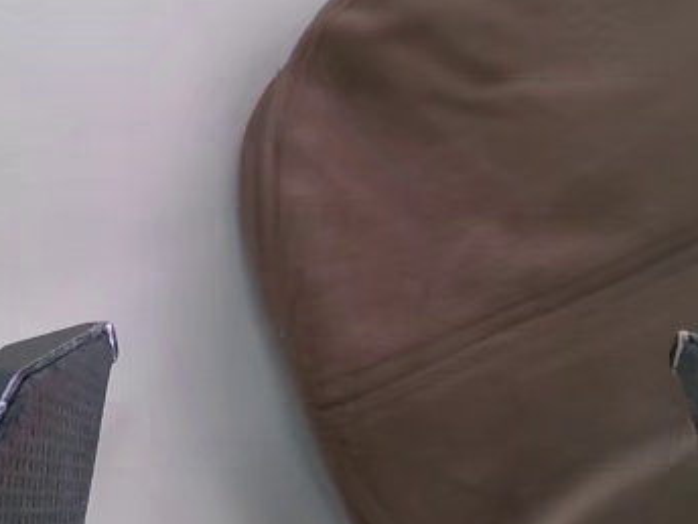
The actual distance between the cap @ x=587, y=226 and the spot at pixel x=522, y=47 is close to 5.6 centimeters.
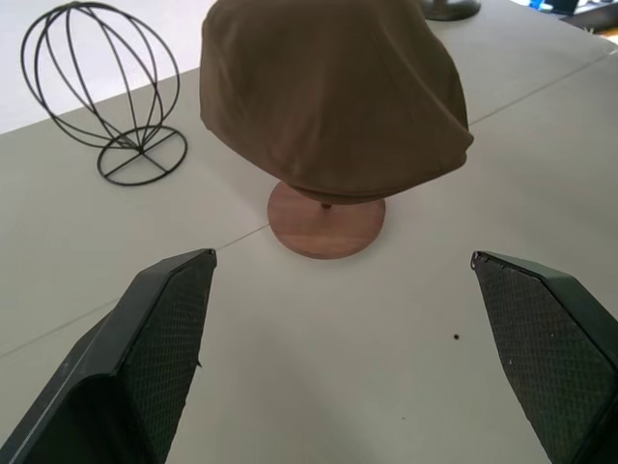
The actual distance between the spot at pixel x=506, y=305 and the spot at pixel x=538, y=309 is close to 1.2 centimeters.
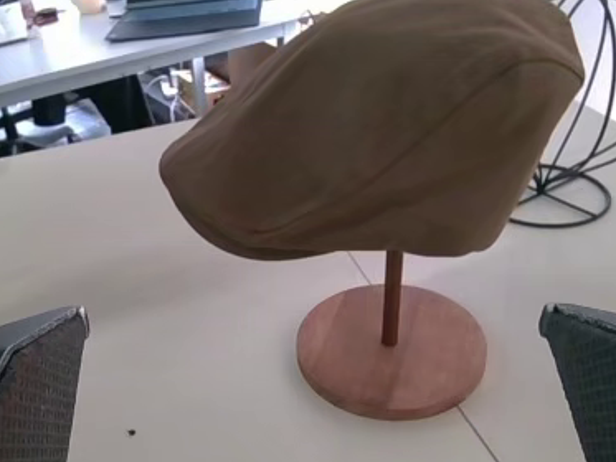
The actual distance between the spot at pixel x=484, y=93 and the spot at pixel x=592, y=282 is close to 34.1 centimeters.
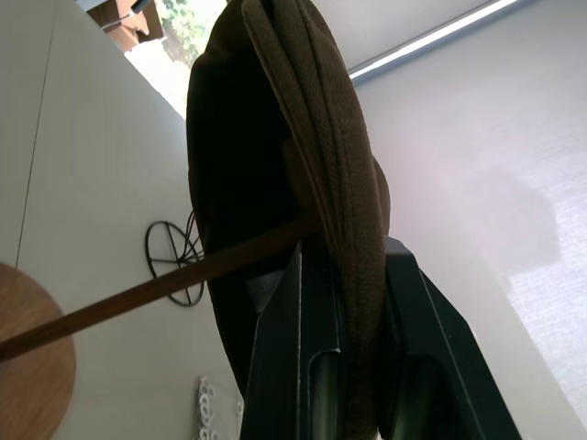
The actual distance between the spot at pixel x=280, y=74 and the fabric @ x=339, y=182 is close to 2.6 centimeters.
